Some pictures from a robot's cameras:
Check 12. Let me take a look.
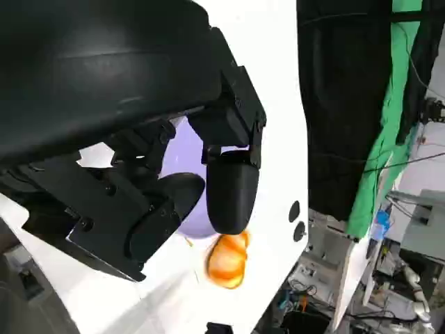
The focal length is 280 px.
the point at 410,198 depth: 1374 mm.
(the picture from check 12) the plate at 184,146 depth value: 348 mm.
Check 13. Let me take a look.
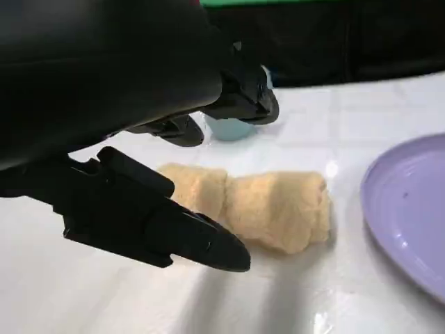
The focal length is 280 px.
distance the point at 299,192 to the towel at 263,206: 32 mm.
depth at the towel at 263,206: 208 mm.
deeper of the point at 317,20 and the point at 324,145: The point at 317,20.
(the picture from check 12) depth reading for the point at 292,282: 2727 mm.
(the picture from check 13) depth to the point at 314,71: 817 mm.
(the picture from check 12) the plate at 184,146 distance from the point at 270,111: 215 mm.
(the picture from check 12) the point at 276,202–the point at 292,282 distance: 2456 mm.
